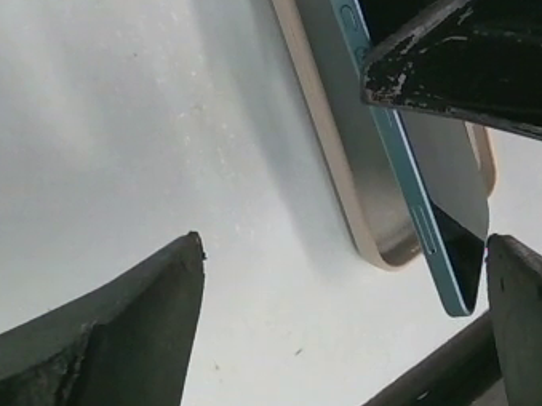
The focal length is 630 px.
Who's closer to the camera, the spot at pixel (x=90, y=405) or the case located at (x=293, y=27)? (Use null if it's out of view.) The spot at pixel (x=90, y=405).
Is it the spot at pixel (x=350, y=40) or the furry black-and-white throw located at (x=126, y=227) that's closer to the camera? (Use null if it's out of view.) null
